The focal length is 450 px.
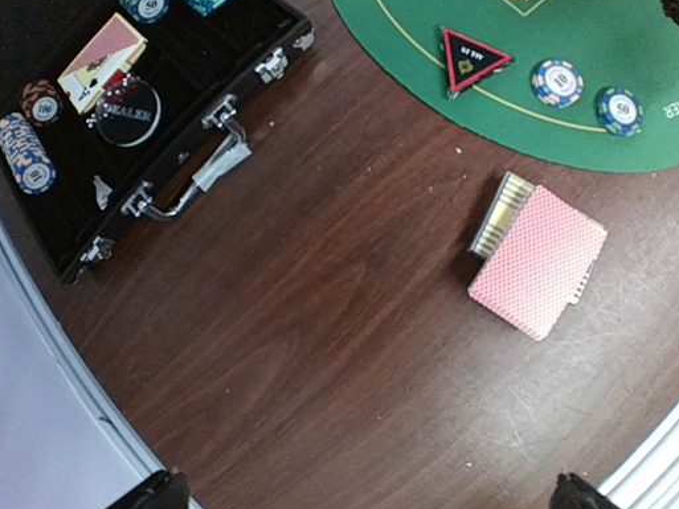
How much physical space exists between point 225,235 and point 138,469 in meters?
0.264

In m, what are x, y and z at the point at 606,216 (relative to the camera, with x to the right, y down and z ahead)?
(0.214, -0.033, 0.313)

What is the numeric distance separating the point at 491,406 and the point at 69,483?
0.370m

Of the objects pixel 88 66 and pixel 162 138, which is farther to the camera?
pixel 88 66

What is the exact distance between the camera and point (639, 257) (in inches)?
12.05

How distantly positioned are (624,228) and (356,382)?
0.250m

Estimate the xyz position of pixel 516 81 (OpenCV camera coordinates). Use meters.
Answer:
(0.145, -0.145, 0.330)

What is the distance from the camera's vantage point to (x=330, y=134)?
349 mm

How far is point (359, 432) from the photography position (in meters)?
0.326

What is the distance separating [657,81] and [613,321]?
22.4 cm

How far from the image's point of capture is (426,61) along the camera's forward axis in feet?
1.121

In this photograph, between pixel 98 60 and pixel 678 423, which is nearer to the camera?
pixel 678 423

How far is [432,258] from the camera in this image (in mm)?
330

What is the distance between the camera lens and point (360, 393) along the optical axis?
32.9 cm

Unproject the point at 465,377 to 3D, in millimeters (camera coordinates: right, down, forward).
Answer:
(95, 93, 319)

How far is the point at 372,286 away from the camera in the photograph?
0.335m

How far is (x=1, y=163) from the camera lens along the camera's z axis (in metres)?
0.355

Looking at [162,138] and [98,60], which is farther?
[98,60]

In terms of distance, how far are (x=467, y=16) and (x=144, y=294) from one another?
36.9cm

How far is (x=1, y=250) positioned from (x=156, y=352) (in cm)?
27.6

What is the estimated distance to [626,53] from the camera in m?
0.318
